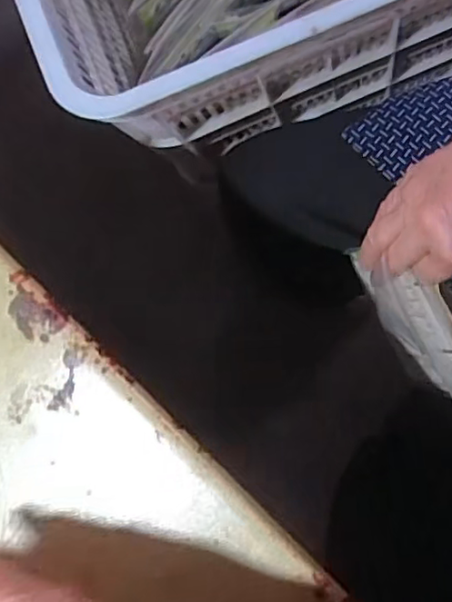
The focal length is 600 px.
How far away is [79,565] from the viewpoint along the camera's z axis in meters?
0.362

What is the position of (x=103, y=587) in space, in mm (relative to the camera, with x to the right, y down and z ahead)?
(-53, 134, 358)

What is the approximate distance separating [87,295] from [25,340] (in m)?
0.669

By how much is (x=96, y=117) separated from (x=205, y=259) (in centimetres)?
58.8

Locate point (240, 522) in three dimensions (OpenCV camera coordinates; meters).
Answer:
(0.013, 0.106, 0.341)

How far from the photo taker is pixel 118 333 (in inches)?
40.76

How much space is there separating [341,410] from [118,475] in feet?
2.375

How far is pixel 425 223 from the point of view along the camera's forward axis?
0.352 meters

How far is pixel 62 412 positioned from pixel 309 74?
350mm

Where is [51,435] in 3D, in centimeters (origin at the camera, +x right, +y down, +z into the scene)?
(-8.4, 6.3, 36.2)

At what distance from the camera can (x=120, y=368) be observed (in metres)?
0.358

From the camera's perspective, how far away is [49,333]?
363 millimetres

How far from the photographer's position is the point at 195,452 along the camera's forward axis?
1.148ft

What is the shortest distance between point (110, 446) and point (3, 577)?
65 mm

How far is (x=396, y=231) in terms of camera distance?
37.4 centimetres

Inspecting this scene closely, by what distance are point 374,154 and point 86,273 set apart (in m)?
0.626

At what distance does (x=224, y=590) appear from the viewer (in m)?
0.360

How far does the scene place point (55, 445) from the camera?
362 millimetres
